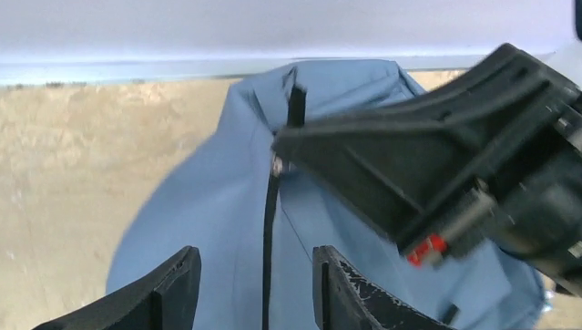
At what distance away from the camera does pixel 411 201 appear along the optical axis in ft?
0.62

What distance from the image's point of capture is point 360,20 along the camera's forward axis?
497 millimetres

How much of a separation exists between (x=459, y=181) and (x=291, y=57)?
15.13 inches

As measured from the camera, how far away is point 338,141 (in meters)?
0.19

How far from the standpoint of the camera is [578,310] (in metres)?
0.49

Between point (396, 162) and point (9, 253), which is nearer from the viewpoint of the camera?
point (396, 162)

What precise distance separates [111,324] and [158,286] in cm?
2.6

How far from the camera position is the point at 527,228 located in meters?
0.18

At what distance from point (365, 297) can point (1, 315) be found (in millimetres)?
360

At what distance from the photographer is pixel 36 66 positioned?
1.366 feet

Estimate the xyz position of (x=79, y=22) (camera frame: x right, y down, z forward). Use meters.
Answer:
(-0.211, -0.142, 0.393)

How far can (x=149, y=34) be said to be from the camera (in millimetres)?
431

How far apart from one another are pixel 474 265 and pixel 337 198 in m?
0.24

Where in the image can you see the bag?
(209, 231)

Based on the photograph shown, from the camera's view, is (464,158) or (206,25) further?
(206,25)

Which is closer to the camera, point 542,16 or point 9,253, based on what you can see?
point 9,253

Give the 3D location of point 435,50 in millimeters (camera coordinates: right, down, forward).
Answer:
(216, -170, 599)

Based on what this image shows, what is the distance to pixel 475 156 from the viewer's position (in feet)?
0.56
